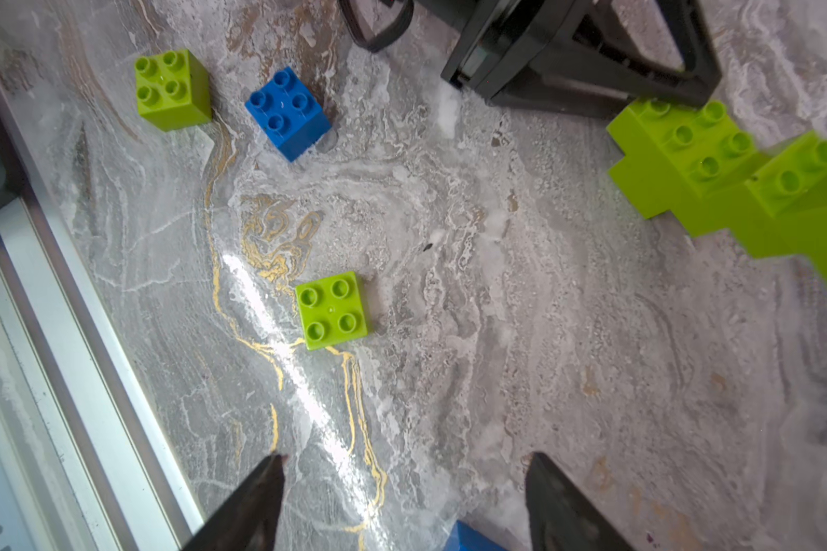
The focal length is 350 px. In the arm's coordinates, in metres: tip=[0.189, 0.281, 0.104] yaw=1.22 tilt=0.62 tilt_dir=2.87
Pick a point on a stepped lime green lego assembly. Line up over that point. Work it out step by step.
Stepped lime green lego assembly: at (795, 203)
Spot straight below the gripper: (410, 406)
Error right in the image ~ 0.140 m
Error up in the image ~ 0.081 m
Image right, in the arm's axes = (cos(yaw), sin(yaw)) = (cos(1.22), sin(1.22)) = (0.344, 0.939)
Image up, in the arm's axes = (-sin(yaw), cos(yaw)) = (-0.939, 0.344)
Move = error right * image right + error up * image up = 0.140 * (0.344, 0.939) + 0.081 * (-0.939, 0.344) = (-0.028, 0.159) m
Goal = tip + move = (0.189, 0.281) + (-0.028, 0.159) = (0.161, 0.440) m
Length of the move = sqrt((-0.028)**2 + 0.159**2) = 0.161 m
Already lined up (within 0.02 m)? 0.161 >= 0.02, so no
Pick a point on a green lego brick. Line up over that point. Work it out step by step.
Green lego brick: at (172, 78)
Spot straight below the gripper: (410, 406)
Error right in the image ~ -0.134 m
Error up in the image ~ 0.166 m
Image right, in the arm's axes = (cos(yaw), sin(yaw)) = (cos(1.22), sin(1.22)) = (0.344, 0.939)
Image up, in the arm's axes = (-sin(yaw), cos(yaw)) = (-0.939, 0.344)
Move = error right * image right + error up * image up = -0.134 * (0.344, 0.939) + 0.166 * (-0.939, 0.344) = (-0.202, -0.069) m
Goal = tip + move = (0.189, 0.281) + (-0.202, -0.069) = (-0.013, 0.212) m
Length of the move = sqrt((-0.202)**2 + (-0.069)**2) = 0.213 m
Already lined up (within 0.02 m)? 0.213 >= 0.02, so no
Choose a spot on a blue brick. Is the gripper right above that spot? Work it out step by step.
Blue brick: at (283, 106)
Spot straight below the gripper: (410, 406)
Error right in the image ~ -0.069 m
Error up in the image ~ 0.148 m
Image right, in the arm's axes = (cos(yaw), sin(yaw)) = (cos(1.22), sin(1.22)) = (0.344, 0.939)
Image up, in the arm's axes = (-sin(yaw), cos(yaw)) = (-0.939, 0.344)
Move = error right * image right + error up * image up = -0.069 * (0.344, 0.939) + 0.148 * (-0.939, 0.344) = (-0.163, -0.014) m
Goal = tip + move = (0.189, 0.281) + (-0.163, -0.014) = (0.026, 0.267) m
Length of the move = sqrt((-0.163)**2 + (-0.014)**2) = 0.164 m
Lined up (within 0.02 m)? 0.164 >= 0.02, so no
